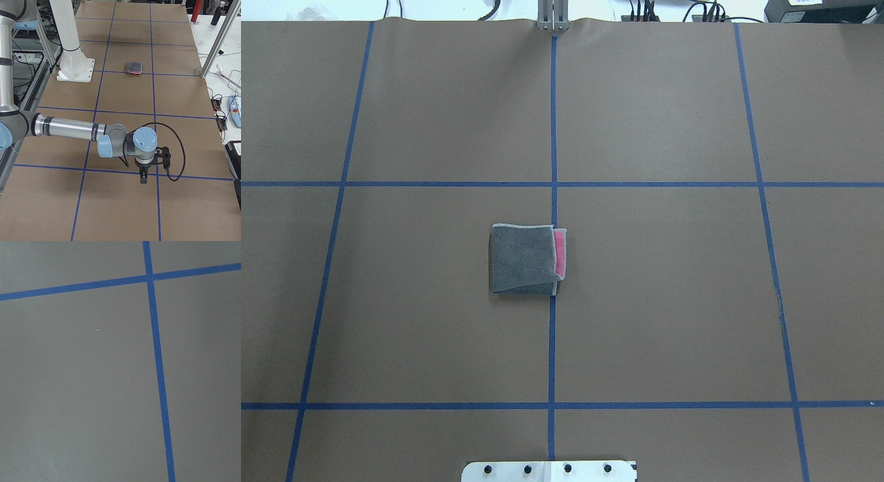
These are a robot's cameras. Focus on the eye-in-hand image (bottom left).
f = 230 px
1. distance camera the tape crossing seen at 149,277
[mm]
343 mm
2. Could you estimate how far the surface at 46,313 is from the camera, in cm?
35.9 cm
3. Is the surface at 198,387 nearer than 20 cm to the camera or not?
no
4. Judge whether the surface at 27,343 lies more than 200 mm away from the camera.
yes
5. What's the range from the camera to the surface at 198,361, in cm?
34.0 cm
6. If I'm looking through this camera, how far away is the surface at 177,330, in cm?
34.2 cm
